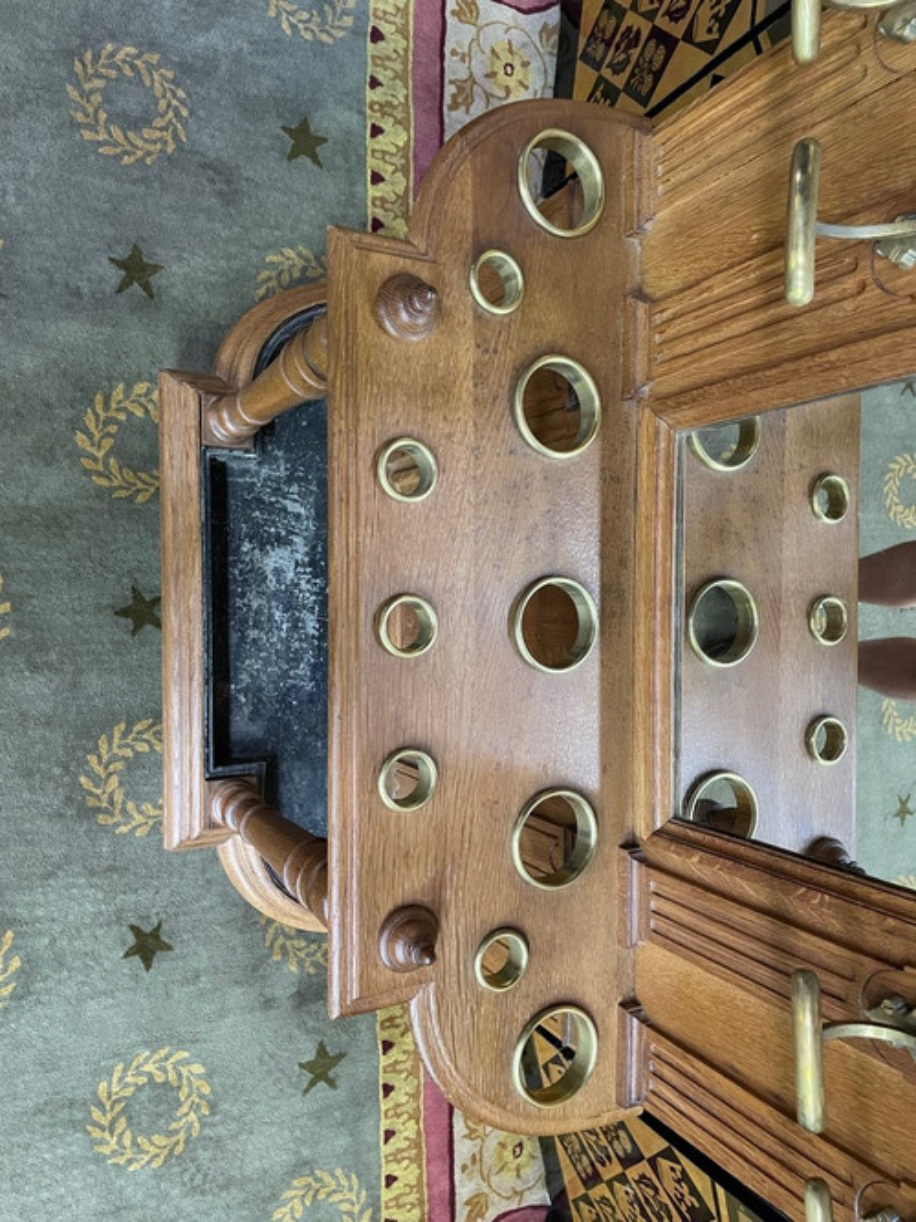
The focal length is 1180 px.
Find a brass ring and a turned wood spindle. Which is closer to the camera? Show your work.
Brass ring: at (579, 167), depth ≈ 102.2 cm
Turned wood spindle: at (277, 843), depth ≈ 129.7 cm
Comparison: 102.2 < 129.7
Answer: brass ring
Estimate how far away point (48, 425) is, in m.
1.52
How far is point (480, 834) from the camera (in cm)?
101.9
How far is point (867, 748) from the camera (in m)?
0.91
